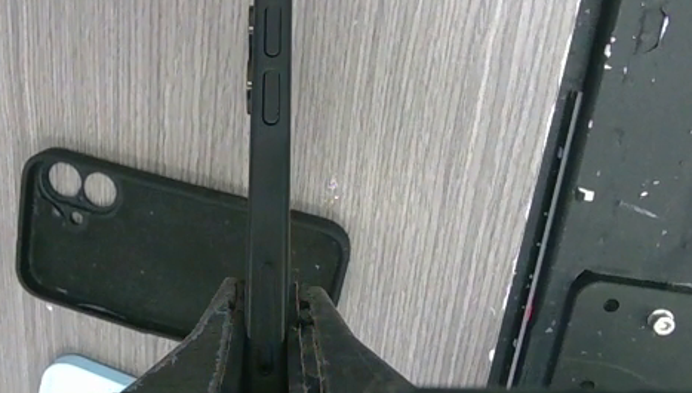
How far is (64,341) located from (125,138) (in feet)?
0.379

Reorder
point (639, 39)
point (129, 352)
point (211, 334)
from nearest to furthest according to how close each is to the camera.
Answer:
point (211, 334)
point (639, 39)
point (129, 352)

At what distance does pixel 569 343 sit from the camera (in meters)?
0.289

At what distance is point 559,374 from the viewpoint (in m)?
0.292

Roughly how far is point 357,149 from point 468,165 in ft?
0.153

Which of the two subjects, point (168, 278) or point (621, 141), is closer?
point (621, 141)

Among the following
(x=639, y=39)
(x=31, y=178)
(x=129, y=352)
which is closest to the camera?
(x=639, y=39)

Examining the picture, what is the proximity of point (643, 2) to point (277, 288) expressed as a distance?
0.203 metres

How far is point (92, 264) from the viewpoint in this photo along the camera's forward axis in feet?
0.969

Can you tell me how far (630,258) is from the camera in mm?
279

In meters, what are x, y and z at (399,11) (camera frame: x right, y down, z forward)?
(0.020, -0.072, 0.255)

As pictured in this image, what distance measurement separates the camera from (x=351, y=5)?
0.255m

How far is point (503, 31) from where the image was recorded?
0.255m

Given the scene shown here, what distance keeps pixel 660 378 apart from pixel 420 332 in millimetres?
104

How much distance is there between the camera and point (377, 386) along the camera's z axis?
0.276ft

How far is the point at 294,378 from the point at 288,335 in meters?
0.017

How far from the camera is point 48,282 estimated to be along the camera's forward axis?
0.987ft

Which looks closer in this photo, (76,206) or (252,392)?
(252,392)

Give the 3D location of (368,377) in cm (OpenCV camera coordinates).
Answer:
(0.3, 2.5, 8.8)

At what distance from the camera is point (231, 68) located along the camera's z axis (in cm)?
26.5

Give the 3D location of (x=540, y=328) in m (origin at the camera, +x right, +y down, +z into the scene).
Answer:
(0.086, 0.059, 0.292)

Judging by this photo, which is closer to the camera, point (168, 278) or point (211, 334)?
point (211, 334)

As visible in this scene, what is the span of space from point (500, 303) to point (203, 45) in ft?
0.560
